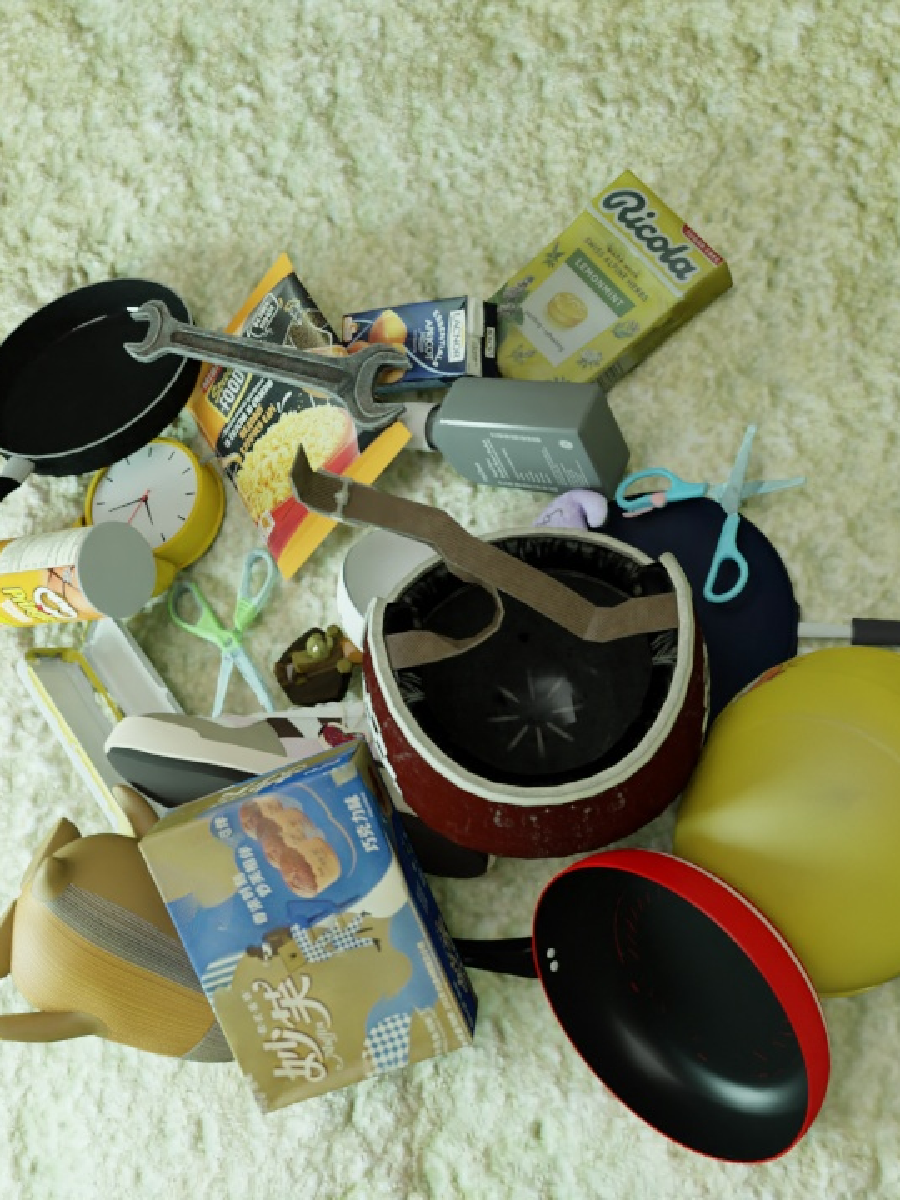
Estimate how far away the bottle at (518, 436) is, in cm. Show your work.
Edges: (411, 427), (623, 438)
True span ~ 15.8 cm
Apparent span = sqrt((623 - 411)**2 + (438 - 427)**2) = 212 px
Focal length ~ 1530 px
Depth = focal length * true span / apparent span = 1530 * 15.8 / 212 = 114.0 cm
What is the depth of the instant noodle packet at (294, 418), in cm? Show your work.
Edges: (282, 256), (290, 576)
True span ~ 25.7 cm
Apparent span = sqrt((290 - 282)**2 + (576 - 256)**2) = 320 px
Depth = focal length * true span / apparent span = 1530 * 25.7 / 320 = 122.9 cm
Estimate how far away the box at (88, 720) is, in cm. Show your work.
Edges: (23, 657), (129, 832)
True span ~ 16.0 cm
Apparent span = sqrt((129 - 23)**2 + (832 - 657)**2) = 205 px
Depth = focal length * true span / apparent span = 1530 * 16.0 / 205 = 119.4 cm
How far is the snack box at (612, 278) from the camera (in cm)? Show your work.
Edges: (503, 376), (671, 208)
True span ~ 18.0 cm
Apparent span = sqrt((671 - 503)**2 + (376 - 208)**2) = 238 px
Depth = focal length * true span / apparent span = 1530 * 18.0 / 238 = 115.7 cm
